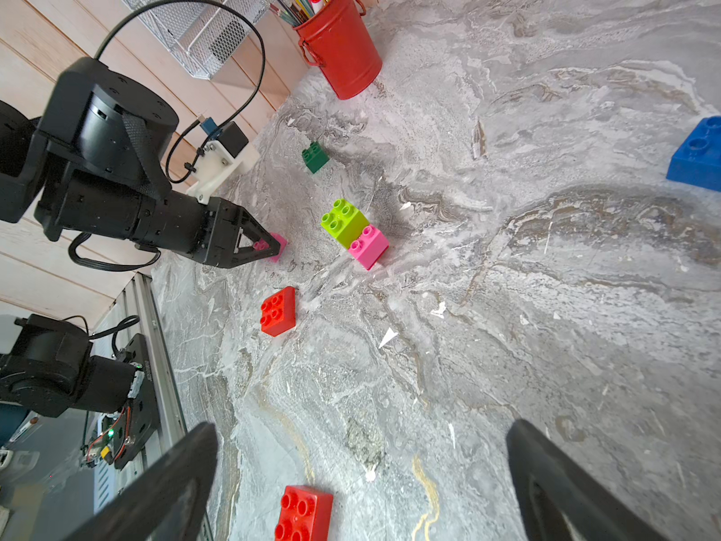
fingertips to the left of the blue brick at (710, 162)? True or false?
True.
Which side should the gripper move toward to decrease its distance from the lime green brick at (344, 222)?
left
Gripper should approach the blue brick at (710, 162). Up or down in the image?
up
To end up at the blue brick at (710, 162), should the pink brick at (371, 245) be nudged left or right?
right
Say the robot moves its gripper 0.3 m forward in the direction it's pointing. Would the fingertips end up short of where they'd be level with the blue brick at (710, 162)? True or false?
False.
Up or down in the image: which way must the pink brick at (371, 245) move to reach the blue brick at (710, 162)?
up
